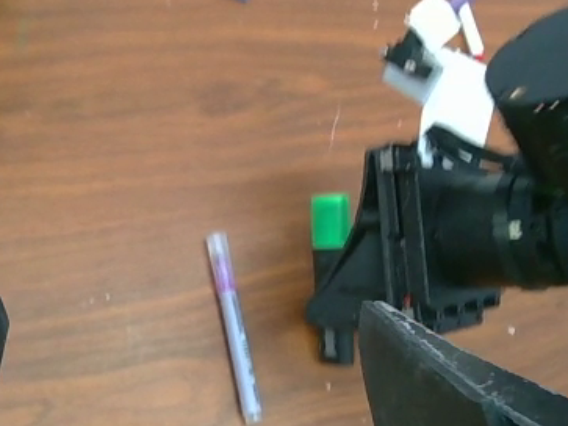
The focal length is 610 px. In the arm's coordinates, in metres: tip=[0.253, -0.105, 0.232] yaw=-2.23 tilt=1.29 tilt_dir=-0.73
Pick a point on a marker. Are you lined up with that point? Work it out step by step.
Marker: at (219, 252)
Going straight down, the gripper lands at: (106, 421)
Gap right in the image ≈ 0.064 m
Gap up in the image ≈ 0.104 m
Image right, in the arm's axes = (cos(yaw), sin(yaw)) = (cos(-2.23), sin(-2.23)) = (-0.612, -0.790)
Image up, in the arm's axes = (-sin(yaw), cos(yaw)) = (0.790, -0.612)
Move = gap right * image right + gap up * image up = 0.064 * (-0.612, -0.790) + 0.104 * (0.790, -0.612) = (0.043, -0.114) m
Goal = tip + move = (0.253, -0.105) + (0.043, -0.114) = (0.296, -0.219) m
Length of the move = sqrt(0.043^2 + (-0.114)^2) = 0.122 m
Lined up (within 0.02 m)? 0.122 >= 0.02, so no
